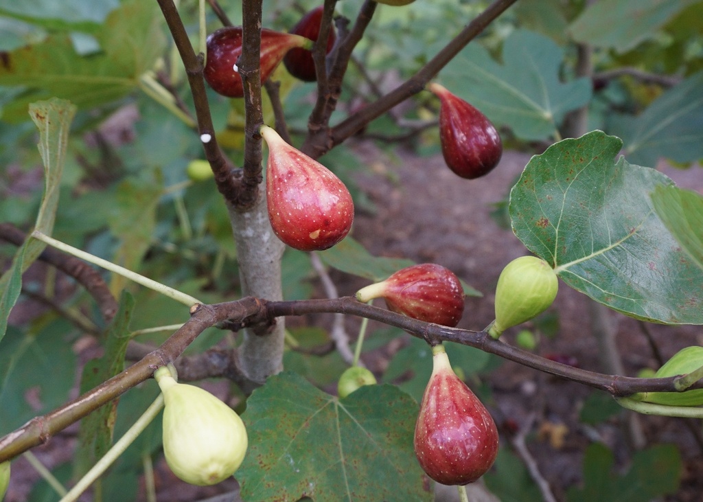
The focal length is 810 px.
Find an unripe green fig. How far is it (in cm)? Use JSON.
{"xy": [199, 433], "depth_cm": 29.0}
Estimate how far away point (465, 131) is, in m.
0.438
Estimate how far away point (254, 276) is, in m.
0.441
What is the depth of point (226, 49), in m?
0.386
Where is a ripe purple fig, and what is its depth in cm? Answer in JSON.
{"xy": [452, 428], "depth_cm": 33.5}
